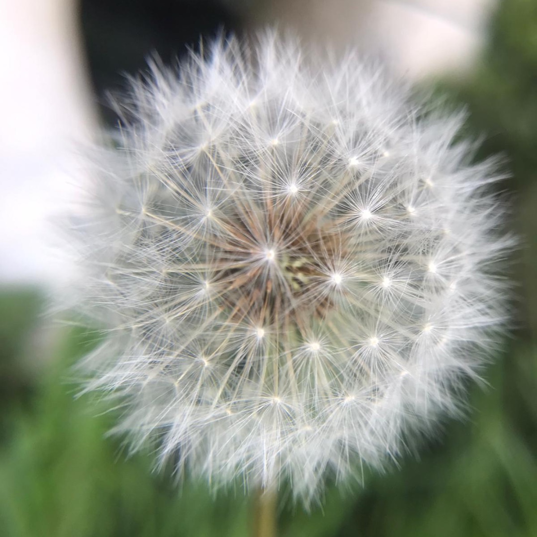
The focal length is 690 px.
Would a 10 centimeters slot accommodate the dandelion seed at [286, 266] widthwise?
yep
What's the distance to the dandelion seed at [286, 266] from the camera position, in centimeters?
The camera is 6 centimeters from the dandelion seed at [286, 266].
